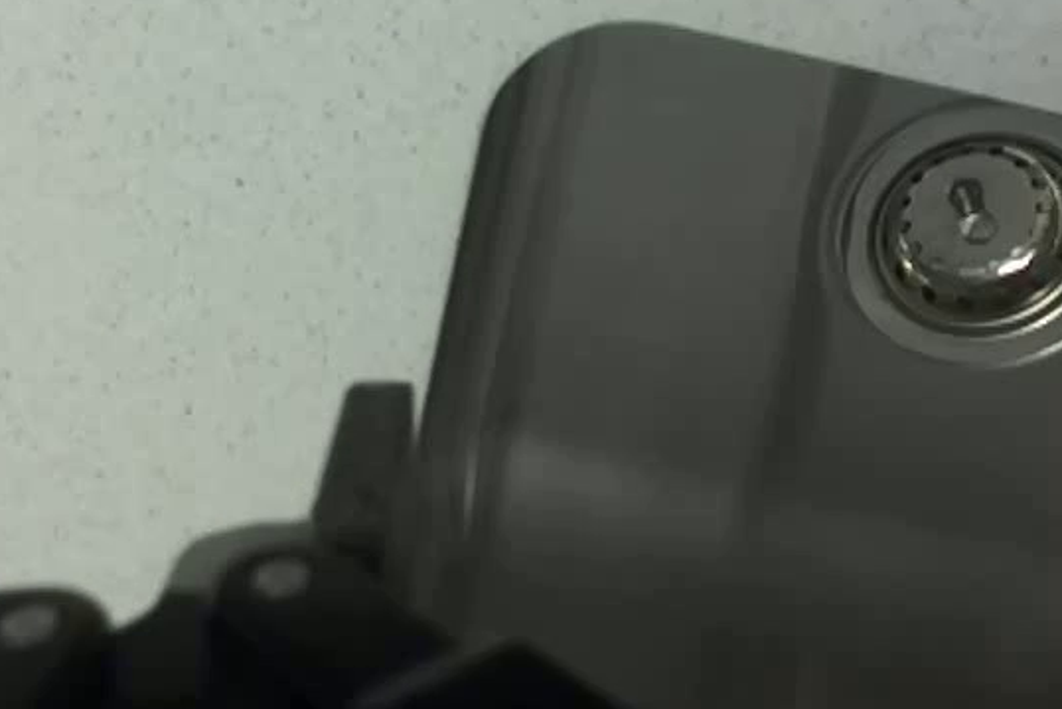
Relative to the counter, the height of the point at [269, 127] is 0.0 centimeters.
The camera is 37.3 centimeters above the counter.
